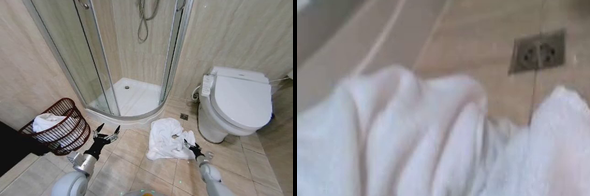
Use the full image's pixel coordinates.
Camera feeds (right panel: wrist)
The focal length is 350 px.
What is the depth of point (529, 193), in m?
0.307
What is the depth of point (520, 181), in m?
0.322
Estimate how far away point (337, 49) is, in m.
0.600
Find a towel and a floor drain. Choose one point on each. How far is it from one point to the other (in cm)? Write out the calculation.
Towel: at (387, 169), depth ~ 38.9 cm
Floor drain: at (537, 52), depth ~ 65.6 cm
Difference in the image plane ~ 25.0 cm
Depth difference = 65.6 - 38.9 = 26.7 cm
Total distance = sqrt(difference in the image plane**2 + depth difference**2) = sqrt(25.0**2 + 26.7**2) = 36.6 cm
